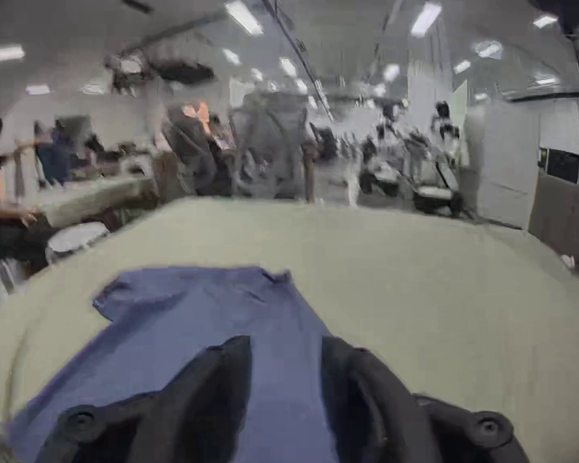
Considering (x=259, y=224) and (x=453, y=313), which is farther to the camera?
(x=259, y=224)

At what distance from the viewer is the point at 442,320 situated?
31.9cm

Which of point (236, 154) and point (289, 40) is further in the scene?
point (289, 40)

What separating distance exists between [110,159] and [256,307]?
281.5 centimetres

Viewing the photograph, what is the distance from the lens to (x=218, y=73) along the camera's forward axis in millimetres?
4818

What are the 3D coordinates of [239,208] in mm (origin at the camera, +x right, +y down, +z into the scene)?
(-195, -93, 877)

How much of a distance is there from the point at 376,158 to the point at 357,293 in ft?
12.170

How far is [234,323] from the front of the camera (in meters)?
0.322

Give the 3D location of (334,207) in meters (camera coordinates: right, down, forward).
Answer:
(0.178, -0.097, 0.892)

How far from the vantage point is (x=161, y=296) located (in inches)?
13.46

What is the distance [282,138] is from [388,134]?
2818mm

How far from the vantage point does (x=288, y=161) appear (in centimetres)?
140.0

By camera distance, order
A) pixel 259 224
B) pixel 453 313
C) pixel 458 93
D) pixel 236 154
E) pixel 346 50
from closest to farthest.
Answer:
pixel 453 313 < pixel 259 224 < pixel 236 154 < pixel 458 93 < pixel 346 50

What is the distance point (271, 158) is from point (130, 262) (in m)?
1.062

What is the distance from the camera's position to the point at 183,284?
389 mm

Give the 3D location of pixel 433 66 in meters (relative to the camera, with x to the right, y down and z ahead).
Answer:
(3.398, -3.932, 3.778)

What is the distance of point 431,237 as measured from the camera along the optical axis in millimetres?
637

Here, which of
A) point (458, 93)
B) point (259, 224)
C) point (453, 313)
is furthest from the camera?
point (458, 93)

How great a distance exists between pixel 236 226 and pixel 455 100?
401.1 centimetres

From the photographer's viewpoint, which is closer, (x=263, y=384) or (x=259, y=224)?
(x=263, y=384)

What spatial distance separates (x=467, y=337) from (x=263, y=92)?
4.608 ft

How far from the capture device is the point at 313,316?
342 mm

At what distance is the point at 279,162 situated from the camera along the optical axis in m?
1.395
